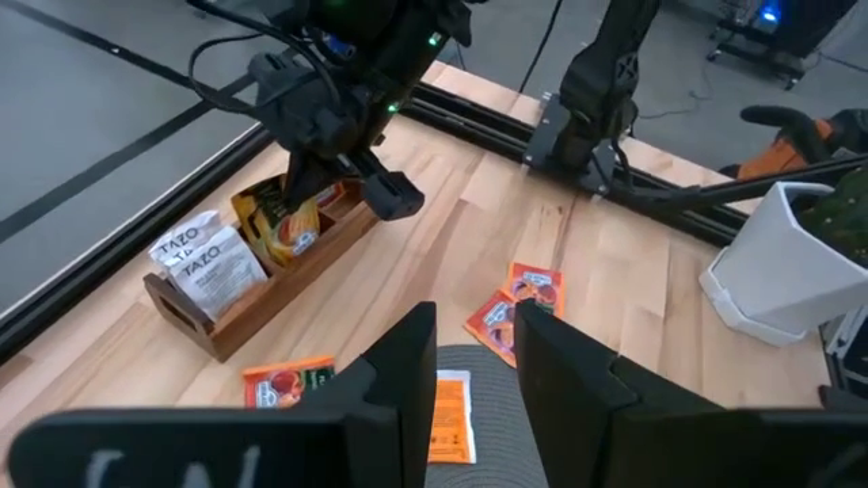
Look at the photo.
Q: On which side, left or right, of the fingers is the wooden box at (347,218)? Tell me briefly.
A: Left!
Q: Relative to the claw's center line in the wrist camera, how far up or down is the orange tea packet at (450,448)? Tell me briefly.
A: About 22.4 centimeters down.
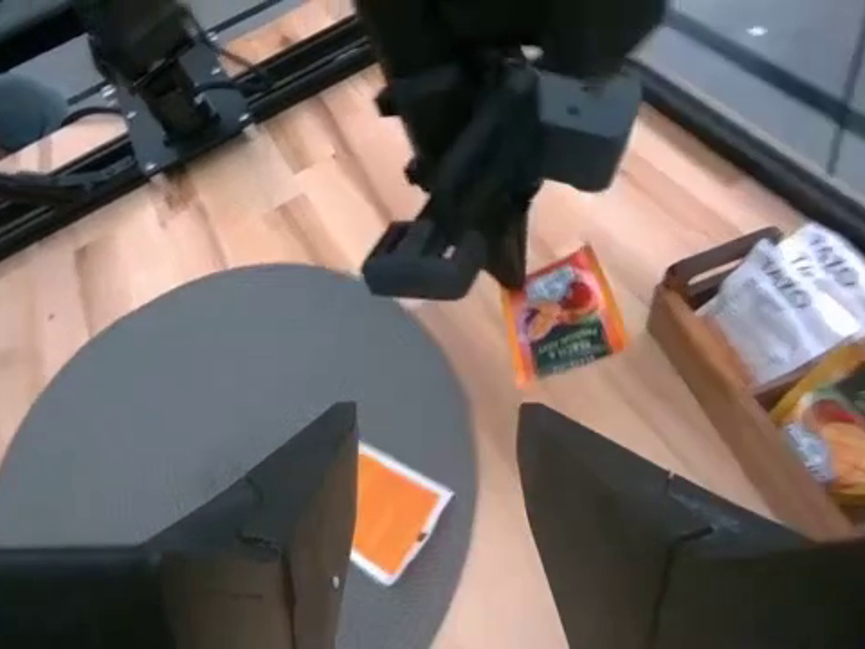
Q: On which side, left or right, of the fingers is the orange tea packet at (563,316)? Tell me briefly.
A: Right!
